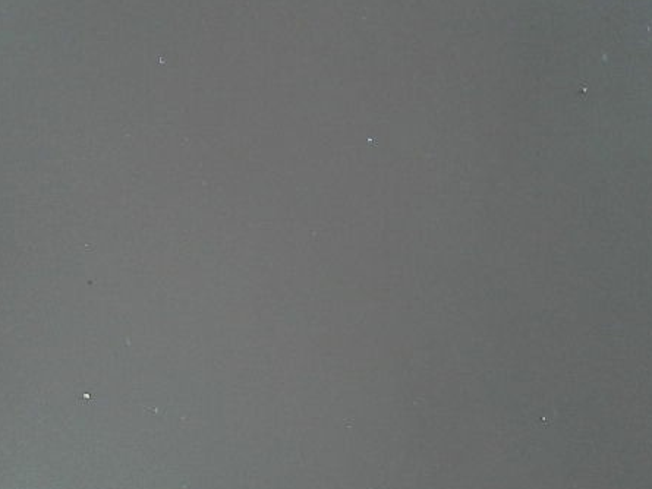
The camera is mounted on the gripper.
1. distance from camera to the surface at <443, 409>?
36.0 centimeters
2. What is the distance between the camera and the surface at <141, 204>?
35.2 centimeters
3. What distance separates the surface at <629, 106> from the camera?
35.4 centimeters
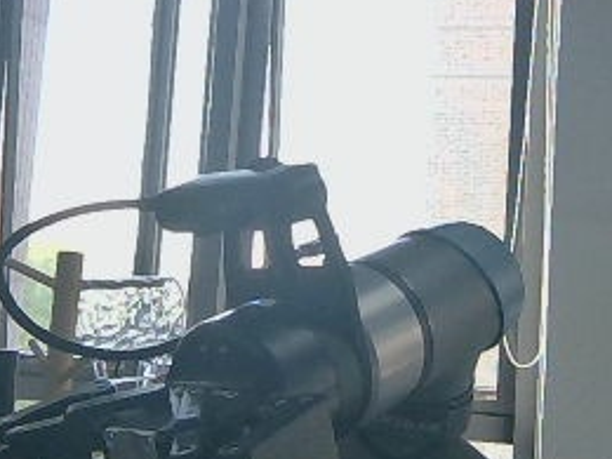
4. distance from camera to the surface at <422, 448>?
54.4 centimeters
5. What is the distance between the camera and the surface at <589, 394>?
249.5 centimeters
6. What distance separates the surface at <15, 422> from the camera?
49.5 centimeters
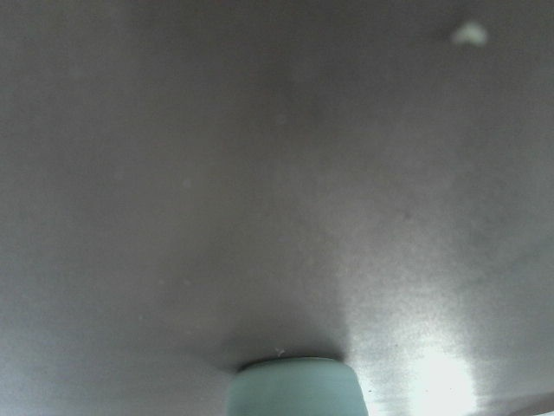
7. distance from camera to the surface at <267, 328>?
12.7 centimeters
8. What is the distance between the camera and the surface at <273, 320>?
12.0 centimeters
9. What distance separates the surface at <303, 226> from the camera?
7.4 centimeters
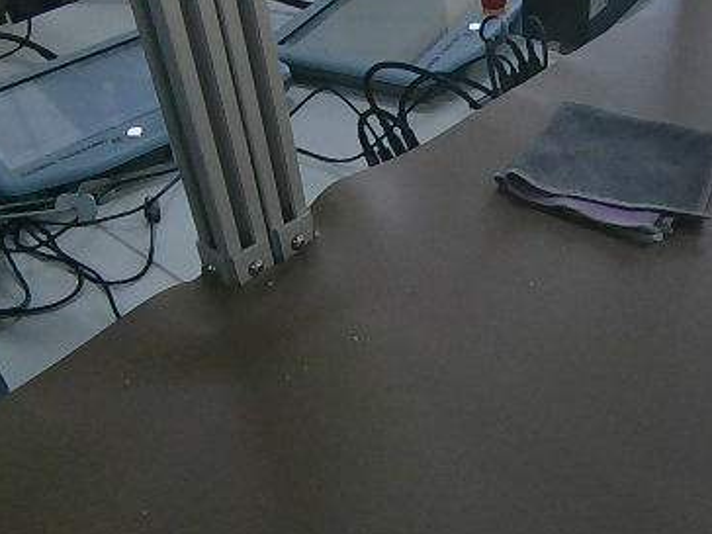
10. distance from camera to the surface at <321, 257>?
56.4 centimeters
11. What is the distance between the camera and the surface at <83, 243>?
76.2 centimeters
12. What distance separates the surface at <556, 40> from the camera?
98.9 centimeters
